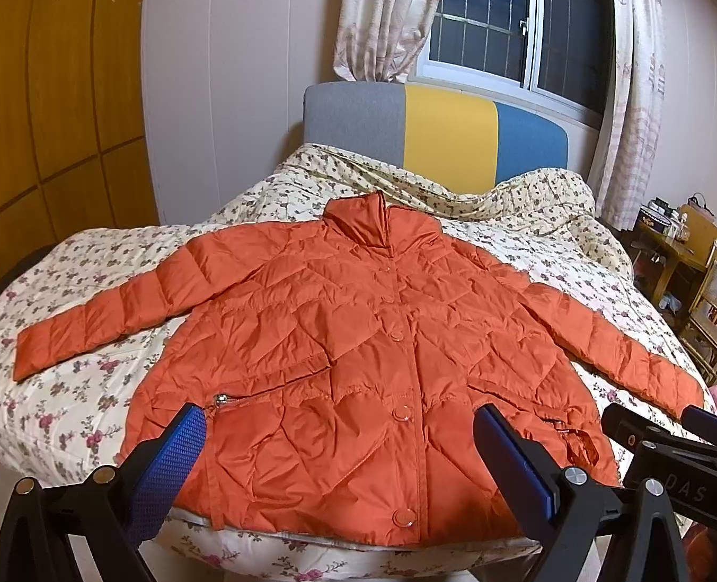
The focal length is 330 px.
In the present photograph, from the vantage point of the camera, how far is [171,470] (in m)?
0.076

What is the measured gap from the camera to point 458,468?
0.238 m

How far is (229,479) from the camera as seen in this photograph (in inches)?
8.68

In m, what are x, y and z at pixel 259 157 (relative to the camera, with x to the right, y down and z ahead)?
(-0.494, -0.690, 1.519)

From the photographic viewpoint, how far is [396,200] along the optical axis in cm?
118.6

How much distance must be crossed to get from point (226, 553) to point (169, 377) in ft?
0.596

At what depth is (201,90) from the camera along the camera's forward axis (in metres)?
1.295

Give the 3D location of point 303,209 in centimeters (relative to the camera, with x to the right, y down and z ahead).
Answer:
(-14.6, -22.3, 86.1)

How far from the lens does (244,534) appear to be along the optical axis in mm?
213

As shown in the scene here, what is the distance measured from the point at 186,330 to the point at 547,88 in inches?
74.40

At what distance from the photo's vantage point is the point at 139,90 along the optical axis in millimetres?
1221

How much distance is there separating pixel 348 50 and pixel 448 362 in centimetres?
135.6

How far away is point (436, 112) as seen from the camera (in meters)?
1.114

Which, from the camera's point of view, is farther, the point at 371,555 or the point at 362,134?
the point at 362,134

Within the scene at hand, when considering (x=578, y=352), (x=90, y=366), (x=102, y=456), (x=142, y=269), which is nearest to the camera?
(x=102, y=456)

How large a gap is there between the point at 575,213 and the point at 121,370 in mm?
1521

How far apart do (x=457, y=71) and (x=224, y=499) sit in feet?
5.826

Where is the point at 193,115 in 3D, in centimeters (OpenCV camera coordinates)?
(-83.9, -93.9, 137.2)

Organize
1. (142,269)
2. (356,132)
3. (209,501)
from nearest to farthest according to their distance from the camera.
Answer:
1. (209,501)
2. (142,269)
3. (356,132)

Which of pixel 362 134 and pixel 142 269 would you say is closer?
pixel 142 269

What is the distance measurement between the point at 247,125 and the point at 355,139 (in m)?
0.649

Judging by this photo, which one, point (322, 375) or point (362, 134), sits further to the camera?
point (362, 134)

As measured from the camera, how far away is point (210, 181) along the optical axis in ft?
5.212
